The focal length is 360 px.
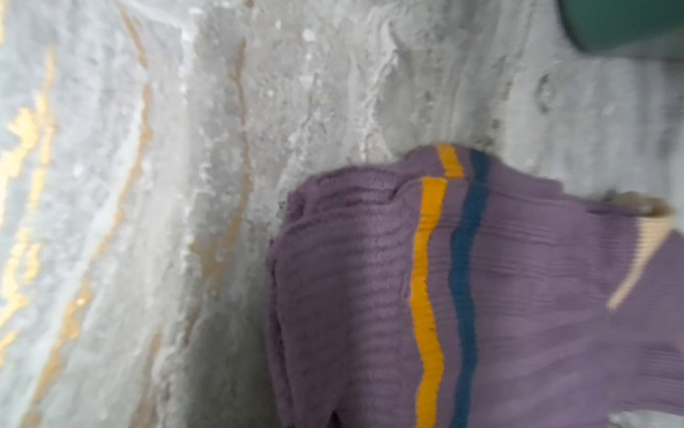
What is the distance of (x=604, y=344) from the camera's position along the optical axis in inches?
7.28

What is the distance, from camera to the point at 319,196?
0.315ft

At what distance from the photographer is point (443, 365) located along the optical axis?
0.121 meters

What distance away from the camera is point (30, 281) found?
0.205 feet

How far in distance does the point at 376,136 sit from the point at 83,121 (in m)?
0.073

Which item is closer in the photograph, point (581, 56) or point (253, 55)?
point (253, 55)

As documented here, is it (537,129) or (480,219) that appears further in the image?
(537,129)

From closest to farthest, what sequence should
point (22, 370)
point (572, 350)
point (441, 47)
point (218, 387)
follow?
point (22, 370) < point (218, 387) < point (441, 47) < point (572, 350)

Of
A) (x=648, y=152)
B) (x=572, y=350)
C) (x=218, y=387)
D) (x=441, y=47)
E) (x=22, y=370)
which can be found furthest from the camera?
(x=648, y=152)

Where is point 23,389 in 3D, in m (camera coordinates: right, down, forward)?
(-0.061, 0.031, 0.062)

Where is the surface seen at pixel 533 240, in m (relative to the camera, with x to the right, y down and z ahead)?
(0.072, 0.010, 0.144)

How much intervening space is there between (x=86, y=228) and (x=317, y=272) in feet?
0.174

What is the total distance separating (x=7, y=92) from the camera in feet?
0.199

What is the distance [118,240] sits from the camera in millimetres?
71

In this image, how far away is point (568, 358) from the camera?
0.166 m

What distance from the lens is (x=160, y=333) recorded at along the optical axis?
0.075 meters

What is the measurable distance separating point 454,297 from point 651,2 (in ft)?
0.378

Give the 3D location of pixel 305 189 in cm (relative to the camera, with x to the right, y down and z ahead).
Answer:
(-1.0, -0.6, 9.4)

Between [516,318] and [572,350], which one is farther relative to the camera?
[572,350]

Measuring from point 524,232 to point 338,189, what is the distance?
0.082 meters

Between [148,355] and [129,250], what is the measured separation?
0.86 inches

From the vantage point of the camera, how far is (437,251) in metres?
0.118
